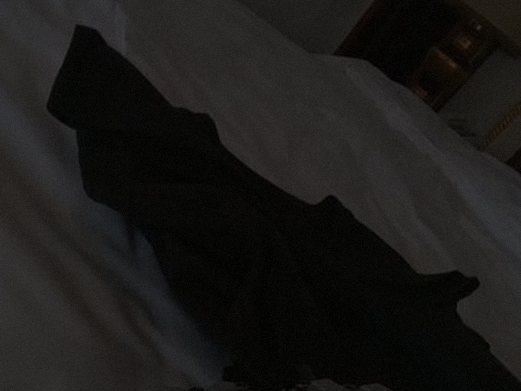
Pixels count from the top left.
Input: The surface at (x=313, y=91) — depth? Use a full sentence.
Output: The photo places the surface at (x=313, y=91) at a depth of 39.5 in.
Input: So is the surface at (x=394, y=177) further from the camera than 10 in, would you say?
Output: Yes.
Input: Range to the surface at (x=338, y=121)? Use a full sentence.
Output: The surface at (x=338, y=121) has a depth from the camera of 36.5 in.
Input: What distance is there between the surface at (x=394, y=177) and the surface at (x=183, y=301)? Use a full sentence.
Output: The straight-line distance between the surface at (x=394, y=177) and the surface at (x=183, y=301) is 23.5 in.
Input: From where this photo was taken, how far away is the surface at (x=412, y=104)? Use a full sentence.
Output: From the lens, the surface at (x=412, y=104) is about 68.2 in away.
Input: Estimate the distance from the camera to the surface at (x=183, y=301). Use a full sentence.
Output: Looking through the camera, the surface at (x=183, y=301) is about 10.5 in away.
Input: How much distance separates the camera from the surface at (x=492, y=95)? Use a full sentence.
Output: The surface at (x=492, y=95) lies at roughly 101.6 in from the camera.
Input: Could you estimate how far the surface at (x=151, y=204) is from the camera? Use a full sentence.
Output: In this image, the depth of the surface at (x=151, y=204) is roughly 11.0 in.
